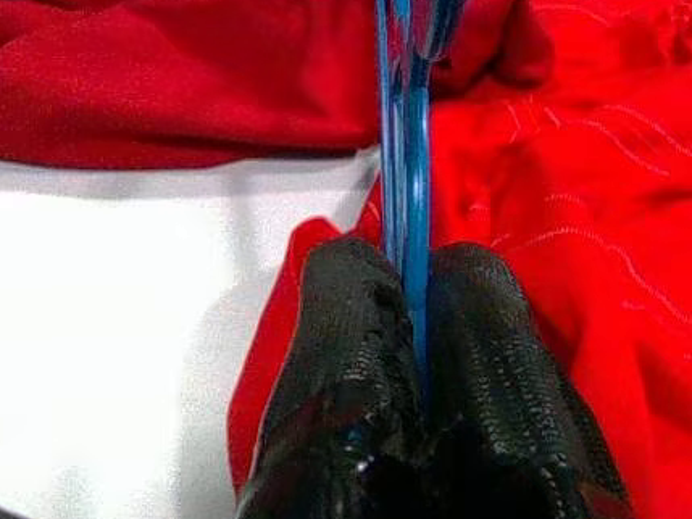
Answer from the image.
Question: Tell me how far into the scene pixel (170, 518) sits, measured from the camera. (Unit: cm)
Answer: 15.7

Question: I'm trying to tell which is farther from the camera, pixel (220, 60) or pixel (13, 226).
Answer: pixel (220, 60)

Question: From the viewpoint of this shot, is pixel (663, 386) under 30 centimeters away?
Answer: Yes

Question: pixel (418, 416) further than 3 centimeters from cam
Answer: Yes

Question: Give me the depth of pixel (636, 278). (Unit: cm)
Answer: 18.1

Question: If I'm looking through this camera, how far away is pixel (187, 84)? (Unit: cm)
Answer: 24.1

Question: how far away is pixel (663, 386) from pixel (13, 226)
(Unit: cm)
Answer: 19.3

